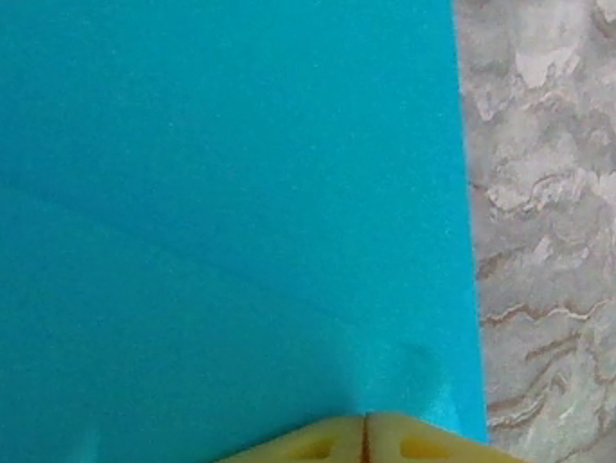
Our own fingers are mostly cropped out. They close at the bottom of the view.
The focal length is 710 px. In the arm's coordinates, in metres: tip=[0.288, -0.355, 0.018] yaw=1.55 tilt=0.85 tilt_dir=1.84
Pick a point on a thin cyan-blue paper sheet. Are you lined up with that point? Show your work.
Thin cyan-blue paper sheet: at (103, 235)
Going straight down, the gripper lands at: (340, 441)
Gap right in the picture ≈ -0.032 m
Gap up in the picture ≈ 0.036 m
Picture right, in the arm's axes = (cos(yaw), sin(yaw)) = (cos(1.55), sin(1.55)) = (0.021, 1.000)
Picture up, in the arm's axes = (-sin(yaw), cos(yaw)) = (-1.000, 0.021)
Move = gap right × picture right + gap up × picture up = -0.032 × (0.021, 1.000) + 0.036 × (-1.000, 0.021) = (-0.037, -0.031) m
Goal = tip + move = (0.288, -0.355) + (-0.037, -0.031) = (0.251, -0.386) m
Length of the move = √((-0.037)² + (-0.031)²) = 0.048 m
Lined up (within 0.02 m)? 0.048 ≥ 0.02, so no
